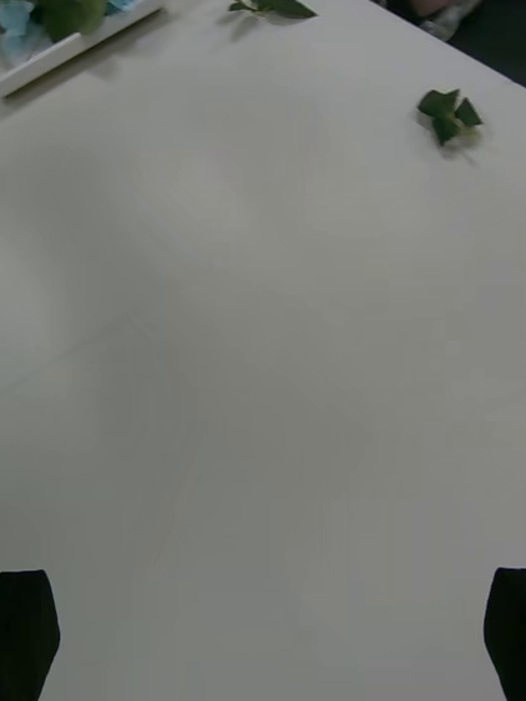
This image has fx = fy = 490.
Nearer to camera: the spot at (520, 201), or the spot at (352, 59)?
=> spot at (520, 201)
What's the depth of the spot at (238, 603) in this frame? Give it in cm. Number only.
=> 35.7
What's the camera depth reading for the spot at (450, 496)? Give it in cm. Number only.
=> 35.8
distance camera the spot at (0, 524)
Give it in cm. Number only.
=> 43.0
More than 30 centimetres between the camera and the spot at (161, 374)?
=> Yes
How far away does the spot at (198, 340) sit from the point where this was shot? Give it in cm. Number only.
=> 47.0
